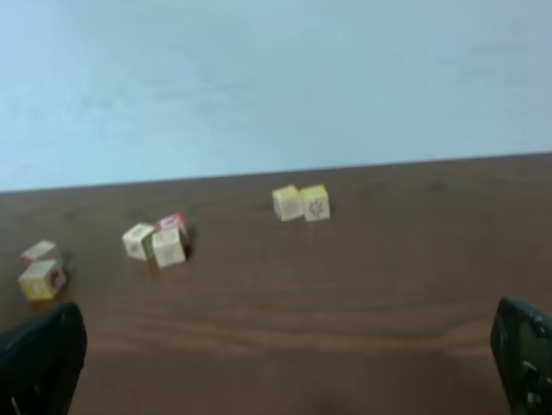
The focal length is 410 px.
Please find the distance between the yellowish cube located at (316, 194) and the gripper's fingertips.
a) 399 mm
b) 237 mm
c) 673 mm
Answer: a
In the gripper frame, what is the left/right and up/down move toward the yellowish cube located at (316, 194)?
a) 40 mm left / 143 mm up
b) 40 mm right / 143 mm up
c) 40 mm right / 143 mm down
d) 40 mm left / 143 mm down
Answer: c
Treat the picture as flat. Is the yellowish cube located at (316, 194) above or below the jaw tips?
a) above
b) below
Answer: a
